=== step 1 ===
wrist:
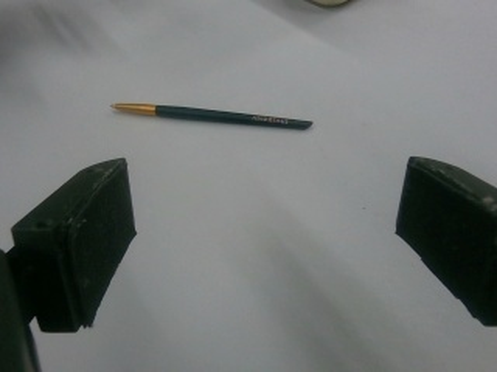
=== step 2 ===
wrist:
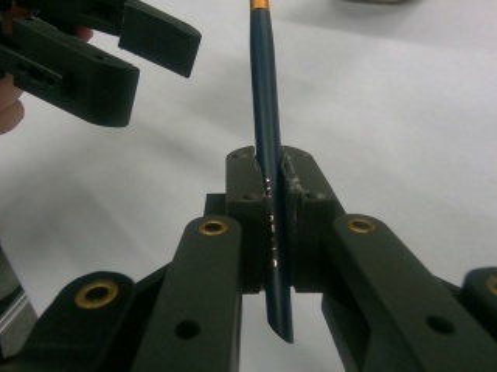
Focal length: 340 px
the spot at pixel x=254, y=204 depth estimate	3.2 inches.
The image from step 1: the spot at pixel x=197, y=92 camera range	9.9 inches.
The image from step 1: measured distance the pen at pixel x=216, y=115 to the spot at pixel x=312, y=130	2.6 inches.
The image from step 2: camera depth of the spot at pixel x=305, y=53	9.8 inches.
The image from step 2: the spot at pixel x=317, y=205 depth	3.1 inches.
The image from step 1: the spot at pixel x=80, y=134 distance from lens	9.6 inches.
